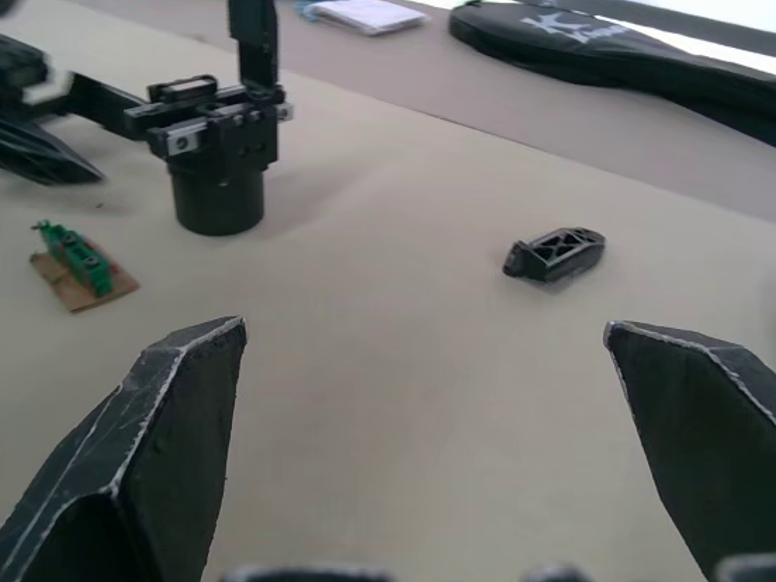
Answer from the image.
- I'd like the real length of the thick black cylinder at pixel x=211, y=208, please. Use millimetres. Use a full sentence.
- The span of the thick black cylinder at pixel x=211, y=208 along its longest direction is 44 millimetres.
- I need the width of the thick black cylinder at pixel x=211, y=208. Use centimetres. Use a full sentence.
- The estimated width of the thick black cylinder at pixel x=211, y=208 is 2.8 centimetres.
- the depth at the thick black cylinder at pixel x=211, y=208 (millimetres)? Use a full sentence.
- The thick black cylinder at pixel x=211, y=208 lies at roughly 278 millimetres from the camera.
